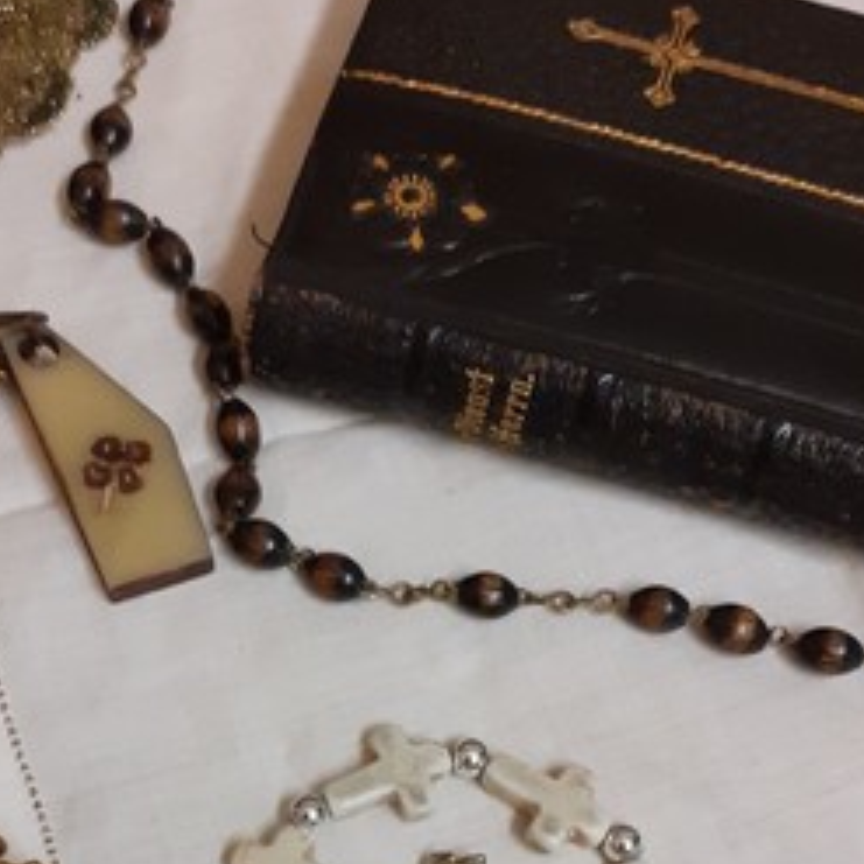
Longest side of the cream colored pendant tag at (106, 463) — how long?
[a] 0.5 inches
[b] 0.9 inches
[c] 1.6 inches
c
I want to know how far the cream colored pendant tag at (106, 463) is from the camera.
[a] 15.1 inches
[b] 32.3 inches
a
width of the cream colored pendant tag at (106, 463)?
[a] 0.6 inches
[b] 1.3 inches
a
